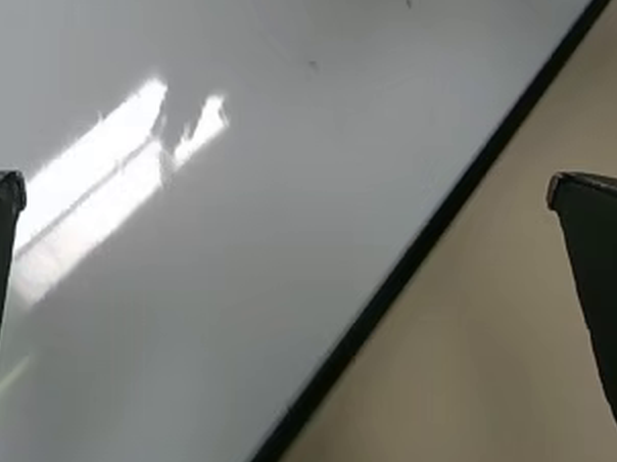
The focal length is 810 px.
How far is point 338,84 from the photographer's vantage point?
180 millimetres

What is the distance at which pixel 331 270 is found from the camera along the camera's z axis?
160mm

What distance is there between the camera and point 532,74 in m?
0.203

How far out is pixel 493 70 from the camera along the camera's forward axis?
0.650 feet

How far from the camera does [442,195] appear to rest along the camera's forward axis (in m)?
0.178
